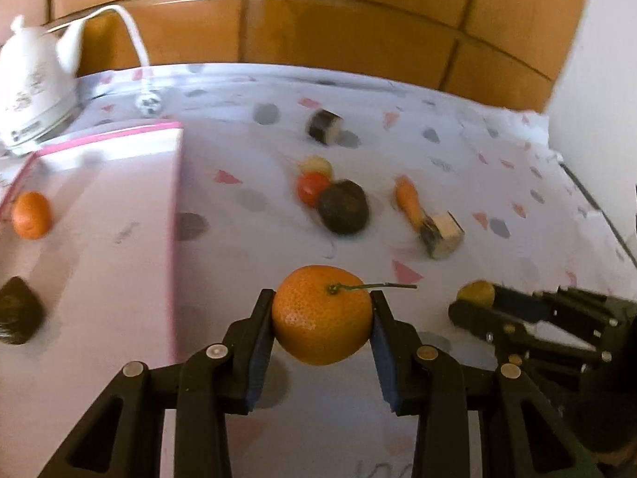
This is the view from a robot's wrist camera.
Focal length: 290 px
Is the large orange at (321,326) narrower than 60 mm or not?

Yep

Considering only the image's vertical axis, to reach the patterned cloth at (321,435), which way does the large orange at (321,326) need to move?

down

